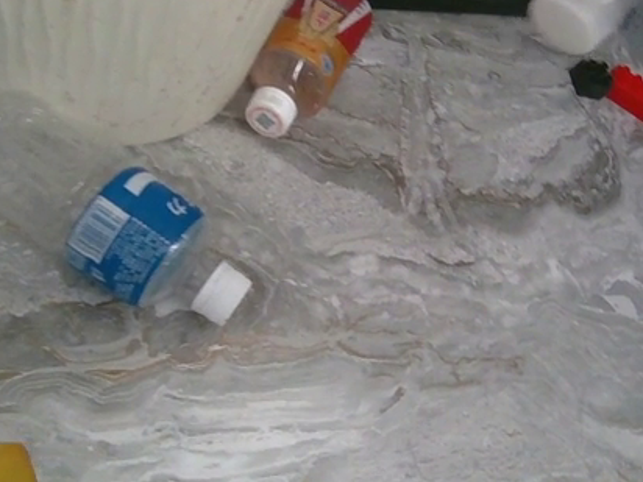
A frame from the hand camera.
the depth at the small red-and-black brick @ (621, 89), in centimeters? 61.3cm
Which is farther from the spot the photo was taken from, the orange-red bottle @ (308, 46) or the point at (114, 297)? The orange-red bottle @ (308, 46)
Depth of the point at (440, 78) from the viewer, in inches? 21.1in
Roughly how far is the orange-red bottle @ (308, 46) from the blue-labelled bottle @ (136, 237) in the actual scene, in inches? 7.3in
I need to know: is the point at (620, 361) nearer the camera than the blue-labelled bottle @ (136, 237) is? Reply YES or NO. NO
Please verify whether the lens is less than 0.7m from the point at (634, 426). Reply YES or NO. YES
